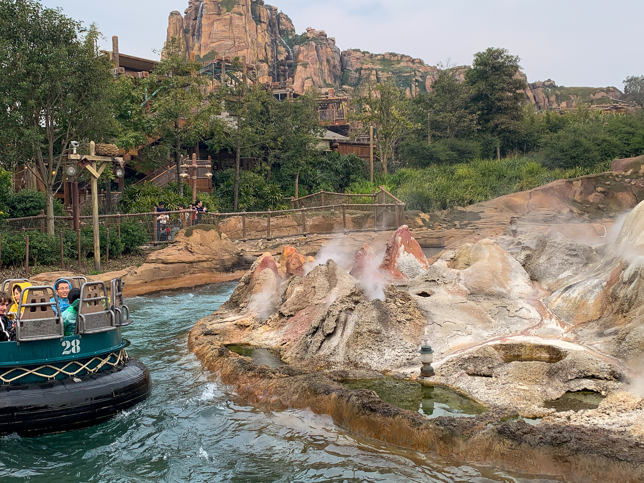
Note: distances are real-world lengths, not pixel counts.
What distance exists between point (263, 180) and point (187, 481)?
1059 inches

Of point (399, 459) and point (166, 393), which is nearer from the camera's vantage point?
point (399, 459)

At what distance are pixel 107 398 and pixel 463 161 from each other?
30.9 m

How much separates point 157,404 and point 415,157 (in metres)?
29.9

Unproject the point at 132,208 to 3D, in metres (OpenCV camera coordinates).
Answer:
(-8.07, -1.38, 26.65)

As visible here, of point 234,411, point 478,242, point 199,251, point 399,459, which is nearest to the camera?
point 399,459

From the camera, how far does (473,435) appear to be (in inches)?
269

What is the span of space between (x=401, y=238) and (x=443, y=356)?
4.68 metres

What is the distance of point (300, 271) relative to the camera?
14.4 meters

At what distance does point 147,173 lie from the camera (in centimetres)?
3181

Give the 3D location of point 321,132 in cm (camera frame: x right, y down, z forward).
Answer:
(-6, -604, 3528)

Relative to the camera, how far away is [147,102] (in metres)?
30.1

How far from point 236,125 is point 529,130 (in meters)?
16.9

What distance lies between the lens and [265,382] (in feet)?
29.7

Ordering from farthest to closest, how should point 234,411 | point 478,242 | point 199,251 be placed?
point 199,251
point 478,242
point 234,411

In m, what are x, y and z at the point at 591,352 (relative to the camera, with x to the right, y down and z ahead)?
(3.61, 1.49, 8.67)

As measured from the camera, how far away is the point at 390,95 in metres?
38.3

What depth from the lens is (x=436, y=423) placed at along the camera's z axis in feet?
23.2

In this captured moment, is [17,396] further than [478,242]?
No

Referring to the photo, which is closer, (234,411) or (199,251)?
(234,411)

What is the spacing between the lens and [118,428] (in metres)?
7.97

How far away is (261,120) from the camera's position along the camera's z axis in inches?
1302

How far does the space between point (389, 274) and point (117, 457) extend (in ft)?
23.1
